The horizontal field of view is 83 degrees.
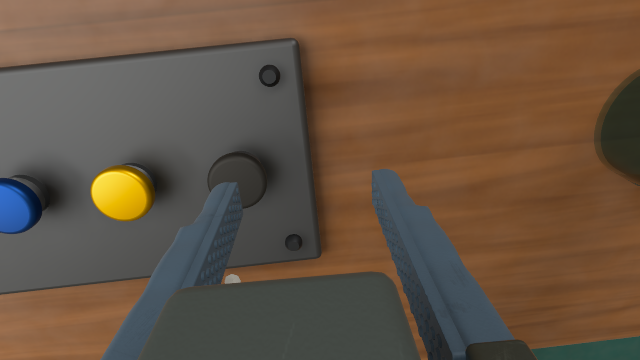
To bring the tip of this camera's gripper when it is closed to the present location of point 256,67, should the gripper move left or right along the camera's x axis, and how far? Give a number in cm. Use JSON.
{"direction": "left", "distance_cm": 4.2}

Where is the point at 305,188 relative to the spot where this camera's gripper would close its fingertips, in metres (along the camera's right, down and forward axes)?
(-0.006, 0.002, 0.148)

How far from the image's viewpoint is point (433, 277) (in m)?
0.095

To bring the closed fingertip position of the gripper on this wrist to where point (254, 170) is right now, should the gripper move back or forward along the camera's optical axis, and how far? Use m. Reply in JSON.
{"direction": "forward", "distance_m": 0.108}

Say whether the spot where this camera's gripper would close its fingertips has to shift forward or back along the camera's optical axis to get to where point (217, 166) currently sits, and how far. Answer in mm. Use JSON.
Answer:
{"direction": "forward", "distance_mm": 106}

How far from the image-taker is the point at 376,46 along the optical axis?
0.944 ft

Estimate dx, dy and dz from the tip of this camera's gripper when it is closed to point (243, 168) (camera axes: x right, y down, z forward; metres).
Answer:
(-0.052, -0.014, 0.107)

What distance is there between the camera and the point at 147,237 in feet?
1.069

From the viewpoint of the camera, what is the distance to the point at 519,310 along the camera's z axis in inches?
16.07

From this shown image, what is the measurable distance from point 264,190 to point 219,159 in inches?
1.64

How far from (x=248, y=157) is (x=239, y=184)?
22mm

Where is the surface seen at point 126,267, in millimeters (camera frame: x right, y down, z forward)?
(-180, 81, 337)

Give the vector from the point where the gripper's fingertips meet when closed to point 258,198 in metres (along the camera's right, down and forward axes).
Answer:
(-0.042, 0.009, 0.118)

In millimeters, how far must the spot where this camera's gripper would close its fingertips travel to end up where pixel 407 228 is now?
62

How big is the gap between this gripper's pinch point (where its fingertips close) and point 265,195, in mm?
154

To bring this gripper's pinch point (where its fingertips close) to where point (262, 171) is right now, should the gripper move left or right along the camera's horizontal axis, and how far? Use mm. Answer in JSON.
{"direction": "left", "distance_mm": 38}

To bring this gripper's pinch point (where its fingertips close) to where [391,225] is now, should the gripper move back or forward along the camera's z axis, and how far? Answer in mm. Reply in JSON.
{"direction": "back", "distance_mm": 42}

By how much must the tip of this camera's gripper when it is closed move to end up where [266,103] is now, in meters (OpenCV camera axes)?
(-0.036, -0.066, 0.117)

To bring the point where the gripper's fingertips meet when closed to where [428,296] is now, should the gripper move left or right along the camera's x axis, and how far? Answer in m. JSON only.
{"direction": "right", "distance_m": 0.033}

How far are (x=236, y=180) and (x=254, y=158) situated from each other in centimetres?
2.2
